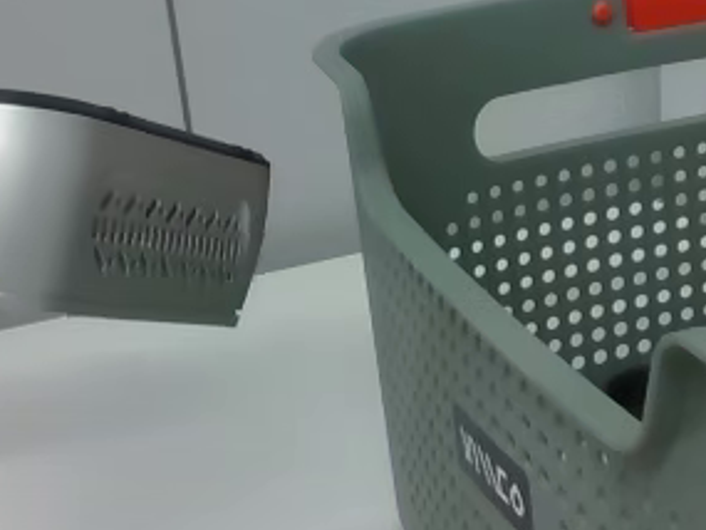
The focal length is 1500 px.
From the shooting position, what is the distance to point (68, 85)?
2.558ft

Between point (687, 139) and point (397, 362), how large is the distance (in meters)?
0.162

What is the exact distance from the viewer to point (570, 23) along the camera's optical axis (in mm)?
550

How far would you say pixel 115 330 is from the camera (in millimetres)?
778

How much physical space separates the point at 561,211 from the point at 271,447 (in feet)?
0.549

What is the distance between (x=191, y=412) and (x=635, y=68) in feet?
0.852

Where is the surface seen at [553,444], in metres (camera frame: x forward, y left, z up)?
(0.363, -0.048, -0.043)

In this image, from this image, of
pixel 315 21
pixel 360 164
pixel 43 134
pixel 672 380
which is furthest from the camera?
pixel 315 21

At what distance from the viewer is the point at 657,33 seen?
1.831 ft

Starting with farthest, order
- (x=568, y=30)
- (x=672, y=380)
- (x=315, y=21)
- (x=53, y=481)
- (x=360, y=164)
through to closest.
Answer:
(x=315, y=21) > (x=53, y=481) > (x=568, y=30) > (x=360, y=164) > (x=672, y=380)

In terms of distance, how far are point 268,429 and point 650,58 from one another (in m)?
0.234

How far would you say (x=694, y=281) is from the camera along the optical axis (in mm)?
600

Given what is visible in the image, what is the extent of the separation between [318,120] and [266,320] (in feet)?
0.395

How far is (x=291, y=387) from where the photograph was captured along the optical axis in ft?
2.283

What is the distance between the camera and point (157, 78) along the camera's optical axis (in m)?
0.786

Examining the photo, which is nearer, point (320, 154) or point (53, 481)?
point (53, 481)

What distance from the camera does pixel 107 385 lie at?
28.43 inches

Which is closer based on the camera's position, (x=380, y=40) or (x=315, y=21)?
(x=380, y=40)

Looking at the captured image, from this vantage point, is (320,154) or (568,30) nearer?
(568,30)

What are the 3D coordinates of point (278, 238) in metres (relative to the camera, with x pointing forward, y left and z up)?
(0.839, 0.042, 0.015)

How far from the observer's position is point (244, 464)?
63.7 cm

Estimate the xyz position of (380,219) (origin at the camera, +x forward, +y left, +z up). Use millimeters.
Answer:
(451, -8, 14)

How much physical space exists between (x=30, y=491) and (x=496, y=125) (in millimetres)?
335
